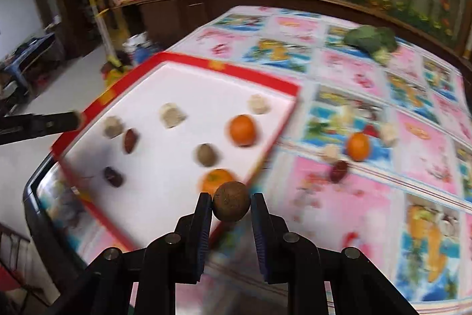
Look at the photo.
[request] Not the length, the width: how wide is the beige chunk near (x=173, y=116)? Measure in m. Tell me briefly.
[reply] 0.025 meters wide.
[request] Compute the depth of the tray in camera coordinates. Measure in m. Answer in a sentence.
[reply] I'd say 0.197 meters.
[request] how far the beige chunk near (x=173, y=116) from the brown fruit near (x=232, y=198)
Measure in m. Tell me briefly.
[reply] About 0.156 meters, straight-line.
